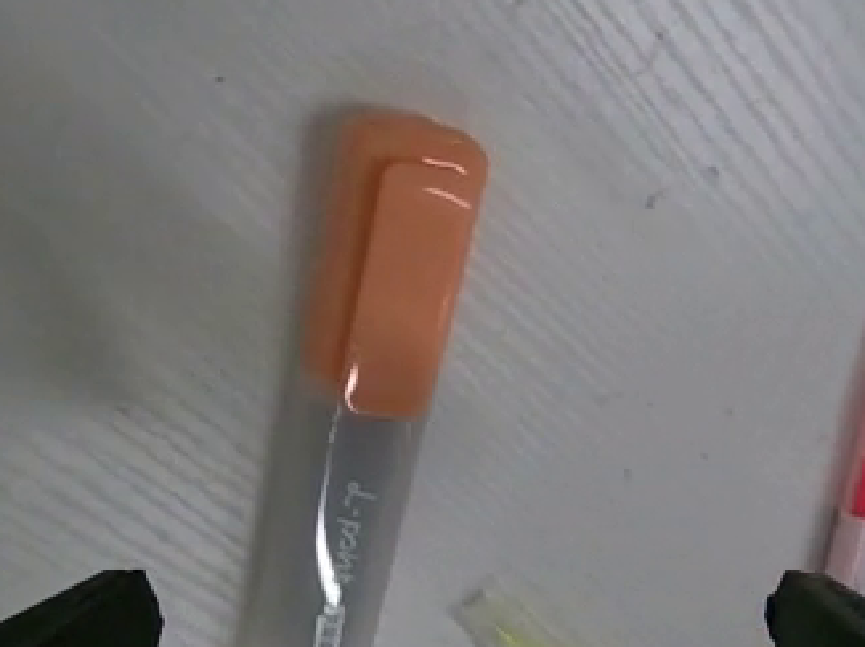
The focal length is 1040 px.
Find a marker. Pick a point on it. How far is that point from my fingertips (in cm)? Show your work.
Where the fingertips would meet: pixel (462, 592), depth ≈ 14.9 cm
Marker: pixel (409, 173), depth ≈ 15.3 cm
Ahead = object depth - fingertip depth = 15.3 - 14.9 = 0.4 cm
Right of the fingertips ≈ -0.8 cm
Down from the fingertips ≈ -6.1 cm
Total distance = sqrt(ahead^2 + right^2 + down^2) = sqrt(0.4^2 + (-0.8)^2 + (-6.1)^2) = 6.2 cm
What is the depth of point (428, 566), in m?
0.207
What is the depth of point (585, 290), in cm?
18.8
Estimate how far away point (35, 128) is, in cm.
14.5
